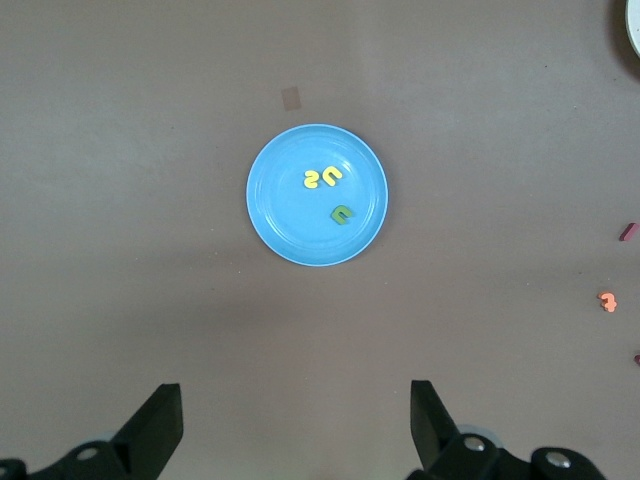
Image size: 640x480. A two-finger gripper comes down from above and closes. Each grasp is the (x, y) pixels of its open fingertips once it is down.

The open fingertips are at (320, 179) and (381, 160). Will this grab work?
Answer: Yes

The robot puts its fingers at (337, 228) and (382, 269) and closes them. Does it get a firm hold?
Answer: No

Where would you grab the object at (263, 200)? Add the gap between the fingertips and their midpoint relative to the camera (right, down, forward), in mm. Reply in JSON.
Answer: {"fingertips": [[327, 205], [373, 246]], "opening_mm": 90, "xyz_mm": [40, -26, 563]}

